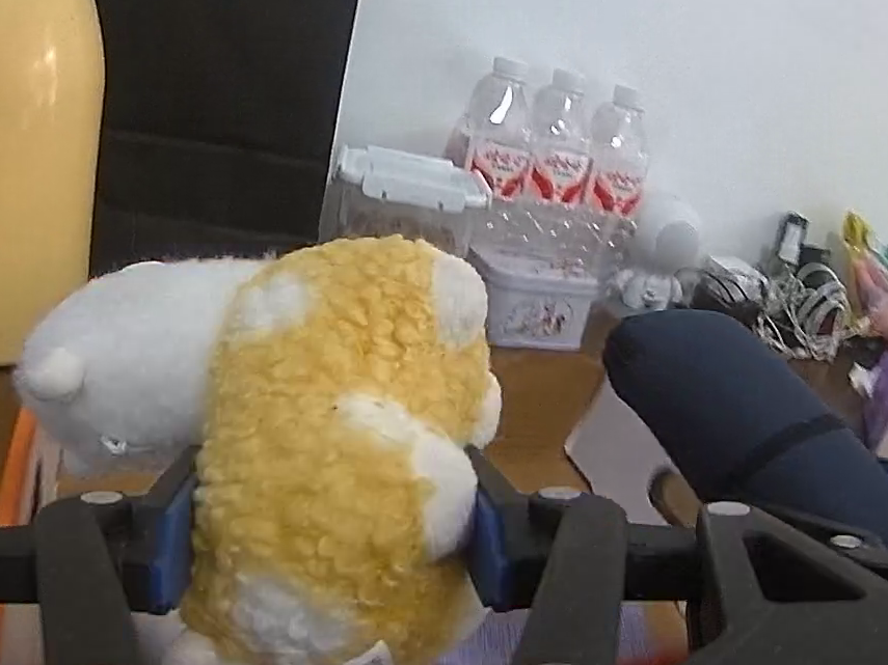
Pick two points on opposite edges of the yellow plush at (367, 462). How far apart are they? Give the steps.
Actual size ~ 4.5 cm
Edge pixels: (202, 446), (474, 473)
Size in pixels = sqrt((474 - 202)**2 + (473 - 446)**2) = 273 px
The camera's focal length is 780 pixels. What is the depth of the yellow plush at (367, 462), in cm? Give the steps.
Depth = focal length * actual size / size in pixels = 780 * 4.5 / 273 = 12.9 cm
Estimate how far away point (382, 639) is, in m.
0.110
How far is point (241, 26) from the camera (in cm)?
54.7
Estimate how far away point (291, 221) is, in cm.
59.8
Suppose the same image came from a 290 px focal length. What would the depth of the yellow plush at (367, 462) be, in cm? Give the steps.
Depth = focal length * actual size / size in pixels = 290 * 4.5 / 273 = 4.8 cm
